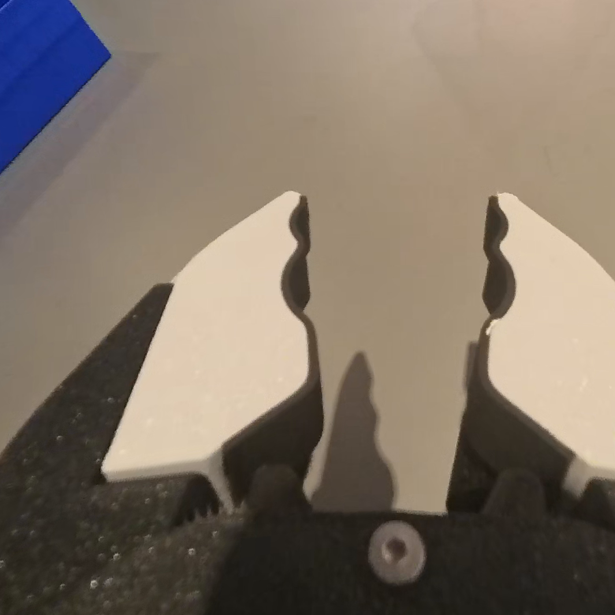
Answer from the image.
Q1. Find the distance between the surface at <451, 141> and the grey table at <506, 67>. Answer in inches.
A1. 3.1 inches

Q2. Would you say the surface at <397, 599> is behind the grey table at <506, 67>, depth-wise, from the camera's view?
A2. No

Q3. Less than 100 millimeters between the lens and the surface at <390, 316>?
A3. No

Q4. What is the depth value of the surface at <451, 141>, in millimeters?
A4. 304 millimeters

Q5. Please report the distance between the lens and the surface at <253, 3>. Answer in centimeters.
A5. 50.3 centimeters

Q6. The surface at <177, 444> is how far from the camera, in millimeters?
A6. 72 millimeters

